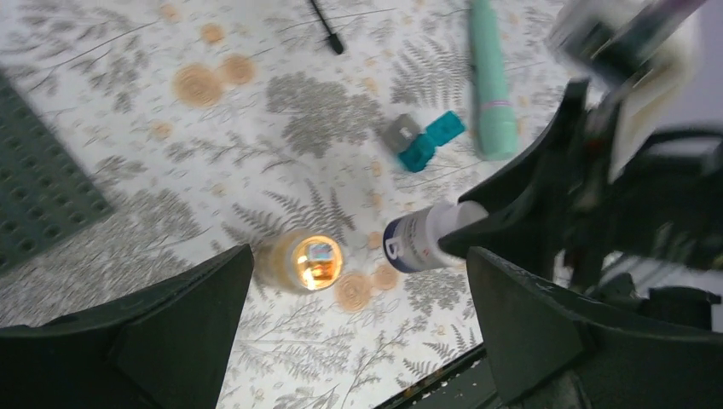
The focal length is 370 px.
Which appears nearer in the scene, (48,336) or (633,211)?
(48,336)

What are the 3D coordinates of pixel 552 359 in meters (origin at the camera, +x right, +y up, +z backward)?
(0.043, -0.034, -0.082)

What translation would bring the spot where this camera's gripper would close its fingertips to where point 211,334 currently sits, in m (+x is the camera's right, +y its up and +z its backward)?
(-0.043, -0.019, 0.040)

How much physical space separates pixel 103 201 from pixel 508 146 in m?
0.414

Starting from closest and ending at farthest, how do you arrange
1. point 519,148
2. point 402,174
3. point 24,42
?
point 24,42 → point 402,174 → point 519,148

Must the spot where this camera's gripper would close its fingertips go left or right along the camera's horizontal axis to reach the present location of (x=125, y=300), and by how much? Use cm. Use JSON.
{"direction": "left", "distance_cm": 5.6}

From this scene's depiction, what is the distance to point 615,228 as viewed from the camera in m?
0.181

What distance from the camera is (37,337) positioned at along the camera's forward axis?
5.2 centimetres

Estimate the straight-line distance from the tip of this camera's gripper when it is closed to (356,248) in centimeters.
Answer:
22.5

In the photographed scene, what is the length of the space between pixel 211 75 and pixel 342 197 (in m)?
0.166

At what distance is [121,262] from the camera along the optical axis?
27.8 centimetres

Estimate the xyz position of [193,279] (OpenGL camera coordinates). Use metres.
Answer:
(-0.048, -0.020, -0.103)

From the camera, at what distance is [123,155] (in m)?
0.289

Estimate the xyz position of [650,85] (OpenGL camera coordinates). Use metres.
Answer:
(0.113, 0.048, -0.143)

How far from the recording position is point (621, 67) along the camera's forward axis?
5.55 inches

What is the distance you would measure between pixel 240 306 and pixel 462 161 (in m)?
0.376

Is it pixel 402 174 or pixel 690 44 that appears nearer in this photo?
pixel 690 44

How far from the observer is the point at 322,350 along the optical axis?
341 mm

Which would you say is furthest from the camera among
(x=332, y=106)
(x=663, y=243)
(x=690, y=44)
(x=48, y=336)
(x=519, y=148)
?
(x=519, y=148)

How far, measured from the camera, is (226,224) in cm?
31.8

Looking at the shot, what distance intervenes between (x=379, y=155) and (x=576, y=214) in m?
0.243

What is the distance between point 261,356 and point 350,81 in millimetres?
289

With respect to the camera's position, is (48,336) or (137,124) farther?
(137,124)

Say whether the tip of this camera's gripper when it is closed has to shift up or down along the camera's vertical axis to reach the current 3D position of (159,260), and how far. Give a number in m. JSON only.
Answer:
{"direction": "down", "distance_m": 0.023}

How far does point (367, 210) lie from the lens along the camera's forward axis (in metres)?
0.385

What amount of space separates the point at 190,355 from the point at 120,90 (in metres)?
0.283

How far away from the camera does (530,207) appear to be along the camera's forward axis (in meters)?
0.196
